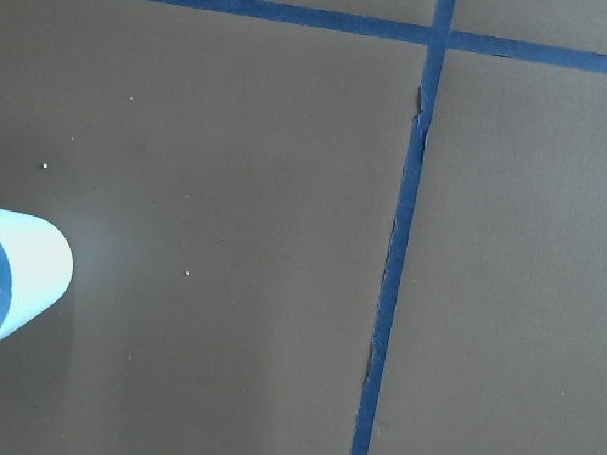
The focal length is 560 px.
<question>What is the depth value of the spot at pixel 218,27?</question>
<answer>Approximately 13 in.</answer>
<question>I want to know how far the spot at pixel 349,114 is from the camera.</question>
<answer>Approximately 13 in.</answer>
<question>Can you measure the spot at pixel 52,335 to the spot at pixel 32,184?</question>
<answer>Approximately 4 in.</answer>
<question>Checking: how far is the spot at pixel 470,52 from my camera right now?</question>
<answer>Approximately 13 in.</answer>
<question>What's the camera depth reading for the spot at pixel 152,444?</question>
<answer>Approximately 13 in.</answer>
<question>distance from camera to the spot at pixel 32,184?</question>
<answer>Approximately 13 in.</answer>
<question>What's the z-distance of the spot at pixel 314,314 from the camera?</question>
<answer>Approximately 13 in.</answer>
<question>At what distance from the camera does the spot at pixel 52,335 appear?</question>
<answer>Approximately 13 in.</answer>
